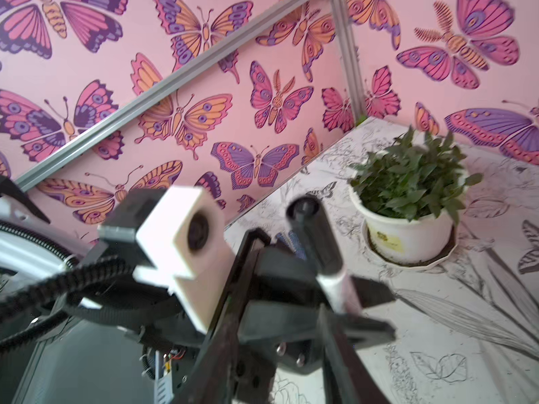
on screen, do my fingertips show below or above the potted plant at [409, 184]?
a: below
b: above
a: below
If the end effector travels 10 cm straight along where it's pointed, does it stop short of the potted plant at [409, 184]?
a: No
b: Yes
b: Yes
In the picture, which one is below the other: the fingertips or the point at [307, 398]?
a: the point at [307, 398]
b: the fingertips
a: the point at [307, 398]
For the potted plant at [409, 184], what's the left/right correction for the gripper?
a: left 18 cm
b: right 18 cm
b: right 18 cm
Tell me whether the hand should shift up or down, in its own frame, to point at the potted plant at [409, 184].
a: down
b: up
a: down
